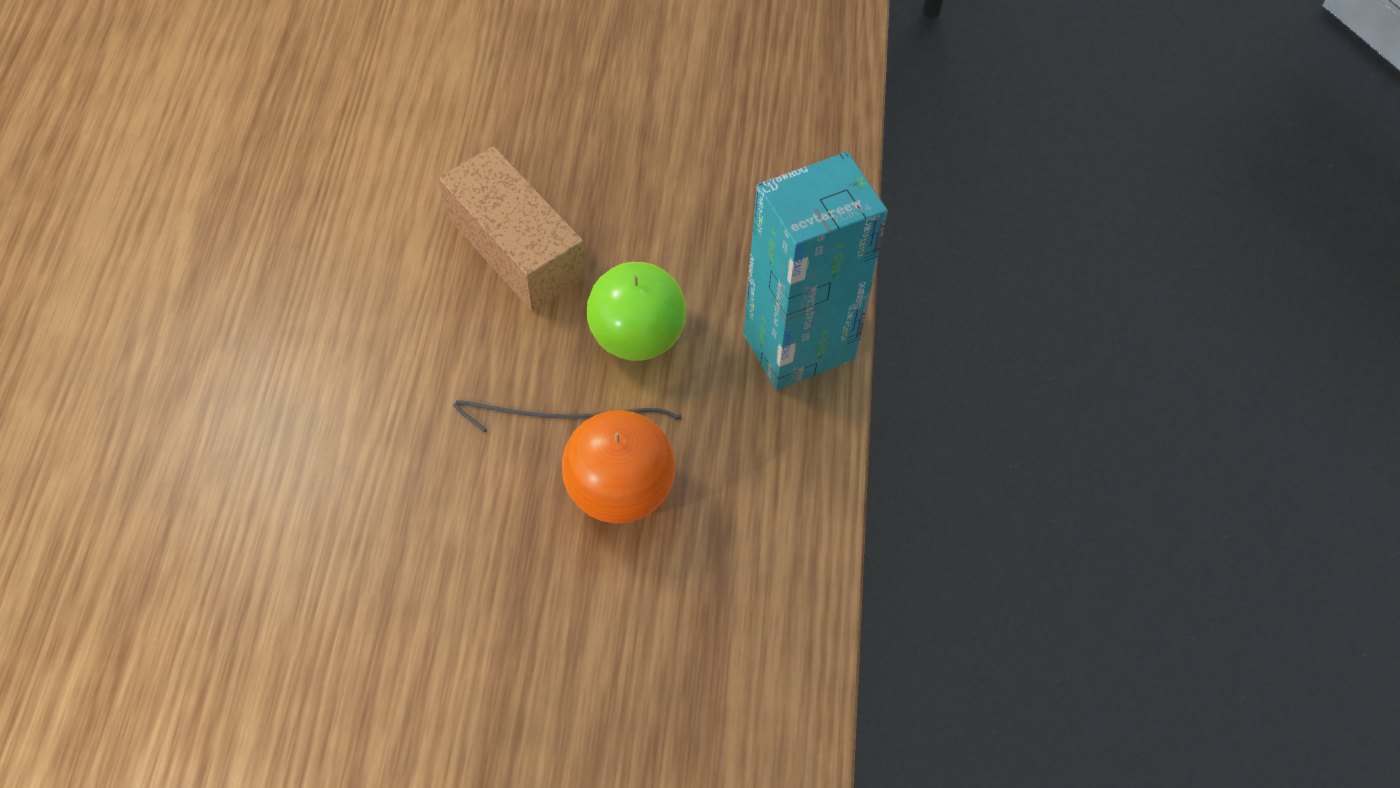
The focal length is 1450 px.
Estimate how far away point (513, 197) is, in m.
1.194
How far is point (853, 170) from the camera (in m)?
1.034
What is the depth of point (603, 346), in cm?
114.8
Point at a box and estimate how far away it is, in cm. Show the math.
Pixel: (812, 268)
Endpoints: (750, 265), (873, 276)
Apparent span = √((873 - 750)² + (276 - 265)²) = 123 px
Physical span ≈ 9.1 cm
Distance from the camera = focal length · physical span / apparent span = 1450 · 9.1 / 123 = 107.3 cm
